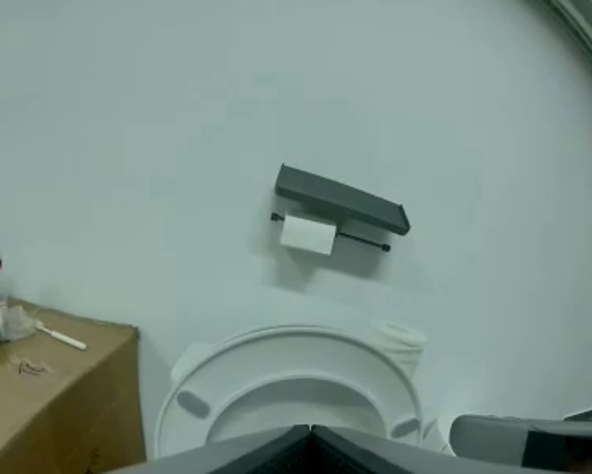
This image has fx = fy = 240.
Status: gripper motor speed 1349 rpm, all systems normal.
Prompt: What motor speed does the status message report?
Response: The reported gripper motor speed is 1349 rpm.

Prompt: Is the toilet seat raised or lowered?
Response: Raised

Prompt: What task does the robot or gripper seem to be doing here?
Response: It seems to be working in a bathroom, perhaps handling toilet paper rolls.

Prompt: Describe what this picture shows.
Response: A wrist-level view shows a white wall with a dark shelf and a paper roll on a bar, above a raised toilet seat, with a cardboard box on the left.

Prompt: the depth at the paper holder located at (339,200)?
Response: 0.480 m

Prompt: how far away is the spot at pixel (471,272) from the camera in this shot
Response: 0.603 m

